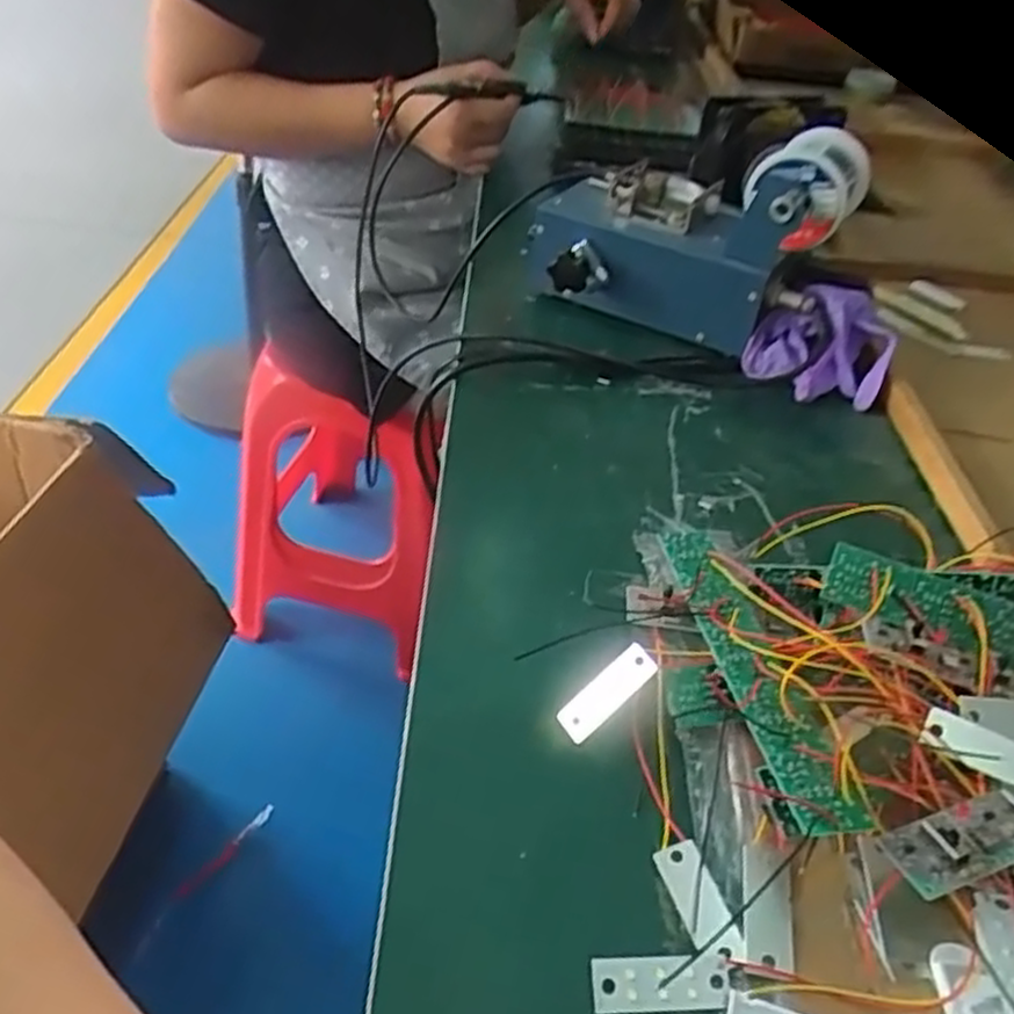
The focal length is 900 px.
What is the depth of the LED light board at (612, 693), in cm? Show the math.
Edge pixels: (565, 732), (648, 653)
Actual size ≈ 4.7 cm
Size in pixels = sqrt((648 - 565)^2 + (732 - 653)^2) = 115 px
Distance from the camera = focal length * actual size / size in pixels = 900 * 4.7 / 115 = 36.8 cm
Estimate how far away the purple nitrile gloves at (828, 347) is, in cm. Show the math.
Edge pixels: (742, 350), (894, 350)
Actual size ≈ 9.6 cm
Size in pixels = 894 - 742 = 152 px
Distance from the camera = focal length * actual size / size in pixels = 900 * 9.6 / 152 = 56.8 cm
